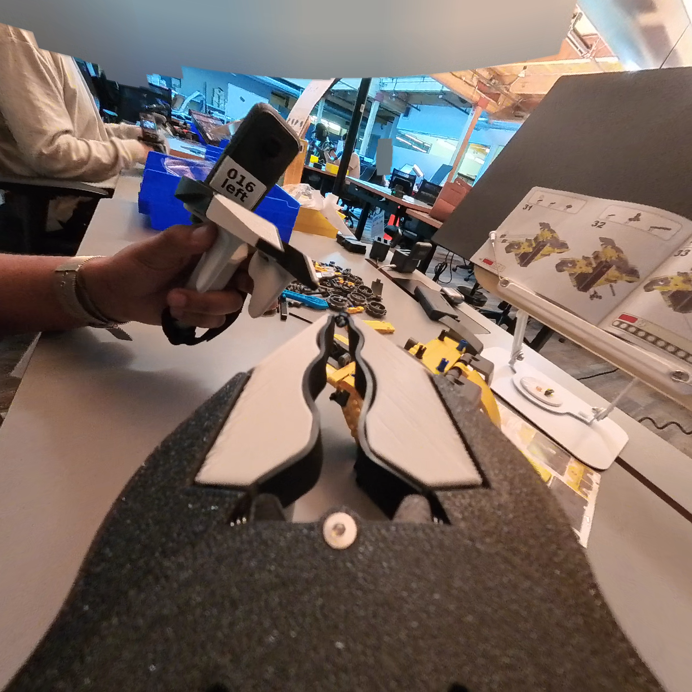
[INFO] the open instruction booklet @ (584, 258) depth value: 33.6cm
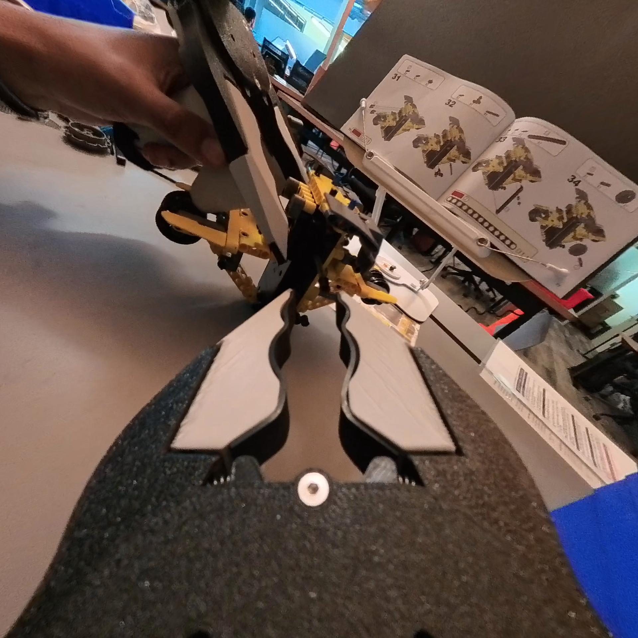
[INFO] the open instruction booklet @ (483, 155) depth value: 32.9cm
